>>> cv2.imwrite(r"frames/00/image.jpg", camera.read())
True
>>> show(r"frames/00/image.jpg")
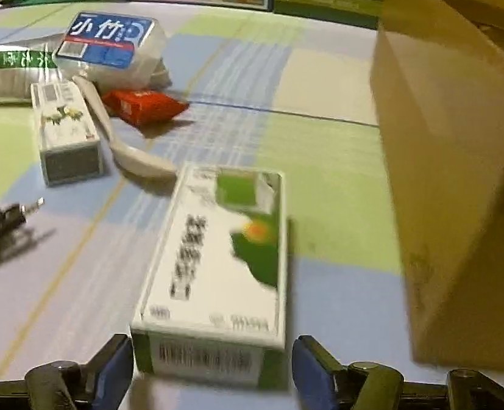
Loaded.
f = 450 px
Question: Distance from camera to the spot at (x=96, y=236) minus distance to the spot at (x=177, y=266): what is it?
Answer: ~68 mm

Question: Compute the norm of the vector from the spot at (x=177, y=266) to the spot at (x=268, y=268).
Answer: ~34 mm

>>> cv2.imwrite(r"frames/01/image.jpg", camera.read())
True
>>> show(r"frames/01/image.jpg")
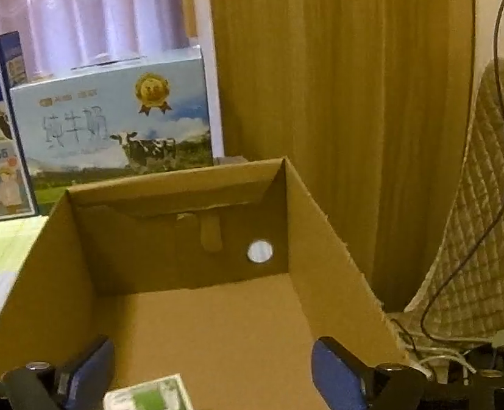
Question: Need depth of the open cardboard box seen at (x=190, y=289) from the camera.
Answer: ~461 mm

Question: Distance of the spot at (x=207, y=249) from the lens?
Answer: ~443 mm

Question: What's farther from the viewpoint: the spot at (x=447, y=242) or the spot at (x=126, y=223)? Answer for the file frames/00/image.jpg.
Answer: the spot at (x=126, y=223)

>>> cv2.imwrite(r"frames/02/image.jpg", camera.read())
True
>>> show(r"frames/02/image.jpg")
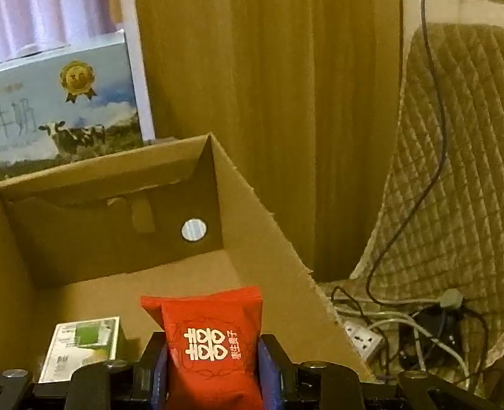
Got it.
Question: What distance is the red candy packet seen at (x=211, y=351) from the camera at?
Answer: ~127 mm

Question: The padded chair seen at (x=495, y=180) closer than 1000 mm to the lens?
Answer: yes

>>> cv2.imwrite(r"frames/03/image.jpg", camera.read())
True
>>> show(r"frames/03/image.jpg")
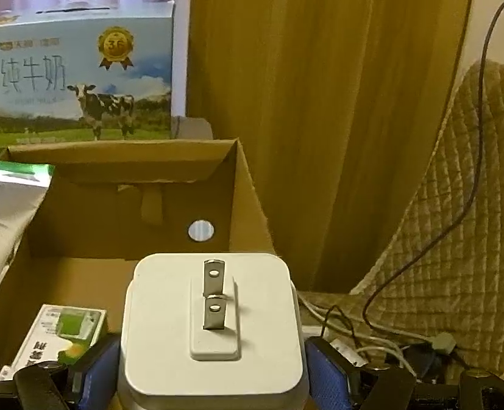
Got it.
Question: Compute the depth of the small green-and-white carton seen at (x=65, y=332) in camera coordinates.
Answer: ~312 mm

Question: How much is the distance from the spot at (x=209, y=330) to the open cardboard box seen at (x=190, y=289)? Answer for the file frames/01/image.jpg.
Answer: ~65 mm

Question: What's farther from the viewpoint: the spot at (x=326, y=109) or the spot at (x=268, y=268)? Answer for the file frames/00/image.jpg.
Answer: the spot at (x=326, y=109)

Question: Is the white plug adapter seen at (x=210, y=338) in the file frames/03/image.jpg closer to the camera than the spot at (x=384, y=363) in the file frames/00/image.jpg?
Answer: yes

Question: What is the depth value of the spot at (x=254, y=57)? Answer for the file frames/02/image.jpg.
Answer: ~764 mm

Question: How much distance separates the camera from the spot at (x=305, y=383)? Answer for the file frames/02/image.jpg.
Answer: ~101 mm

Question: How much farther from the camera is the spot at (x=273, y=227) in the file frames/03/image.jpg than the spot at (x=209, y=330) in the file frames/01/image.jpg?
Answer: 519 mm

